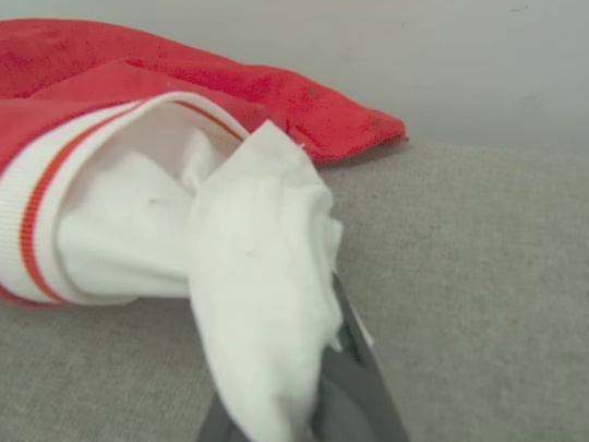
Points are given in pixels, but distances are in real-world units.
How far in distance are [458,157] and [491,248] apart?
0.187 feet

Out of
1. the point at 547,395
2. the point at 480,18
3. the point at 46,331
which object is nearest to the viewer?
the point at 547,395

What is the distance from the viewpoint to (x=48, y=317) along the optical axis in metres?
0.19

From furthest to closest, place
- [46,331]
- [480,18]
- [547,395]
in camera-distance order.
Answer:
[480,18], [46,331], [547,395]

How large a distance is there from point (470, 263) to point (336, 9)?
24.3 centimetres

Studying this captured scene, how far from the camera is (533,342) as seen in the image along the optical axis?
0.16 m

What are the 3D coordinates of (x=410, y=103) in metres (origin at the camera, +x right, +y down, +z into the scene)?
(0.087, -0.089, 0.405)

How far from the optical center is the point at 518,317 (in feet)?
0.55

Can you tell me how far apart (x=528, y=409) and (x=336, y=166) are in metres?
0.13

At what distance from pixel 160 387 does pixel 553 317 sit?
12.6 centimetres

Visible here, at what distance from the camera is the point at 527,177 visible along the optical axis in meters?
0.22

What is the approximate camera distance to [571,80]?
14.11 inches

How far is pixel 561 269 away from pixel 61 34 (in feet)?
0.84

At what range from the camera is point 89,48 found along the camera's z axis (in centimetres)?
27.1

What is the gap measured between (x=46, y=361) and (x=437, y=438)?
0.416 feet

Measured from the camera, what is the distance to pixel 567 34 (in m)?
0.34

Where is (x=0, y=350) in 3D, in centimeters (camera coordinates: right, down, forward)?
(-10.1, 4.4, 17.9)

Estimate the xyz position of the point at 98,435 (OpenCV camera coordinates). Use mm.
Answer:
(-58, 64, 154)

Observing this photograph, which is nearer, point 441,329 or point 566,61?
point 441,329

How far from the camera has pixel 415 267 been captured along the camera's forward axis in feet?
0.61

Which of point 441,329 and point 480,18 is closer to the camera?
point 441,329

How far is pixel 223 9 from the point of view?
39.1cm
